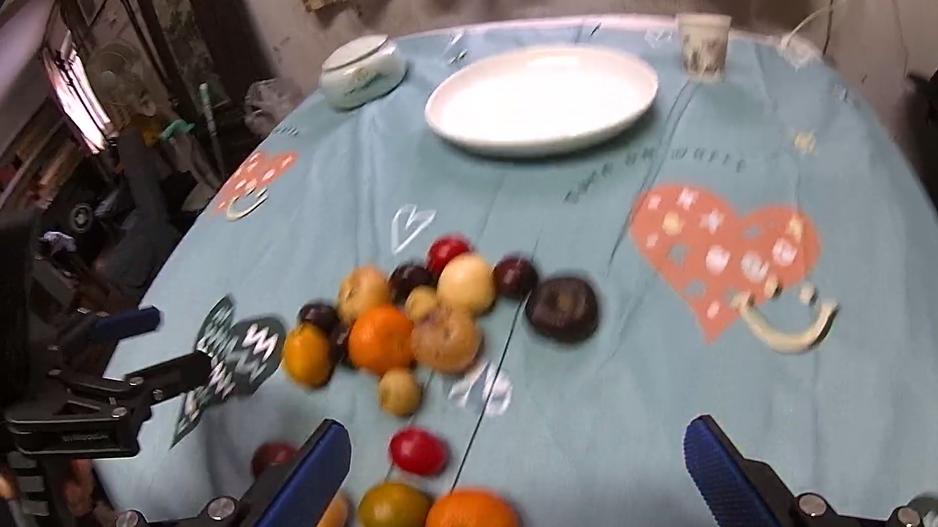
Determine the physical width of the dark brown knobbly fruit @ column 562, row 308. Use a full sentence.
To grasp the dark brown knobbly fruit @ column 562, row 308, the gripper must open about 0.045 meters.
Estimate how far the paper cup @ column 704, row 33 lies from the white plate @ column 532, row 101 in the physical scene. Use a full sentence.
Measured point to point, the white plate @ column 532, row 101 and the paper cup @ column 704, row 33 are 0.230 meters apart.
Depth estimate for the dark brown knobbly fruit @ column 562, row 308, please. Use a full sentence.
Relative to the camera, the dark brown knobbly fruit @ column 562, row 308 sits at a depth of 0.241 meters.
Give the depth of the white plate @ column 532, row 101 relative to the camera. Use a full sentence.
Seen from the camera, the white plate @ column 532, row 101 lies at a depth of 0.419 meters.
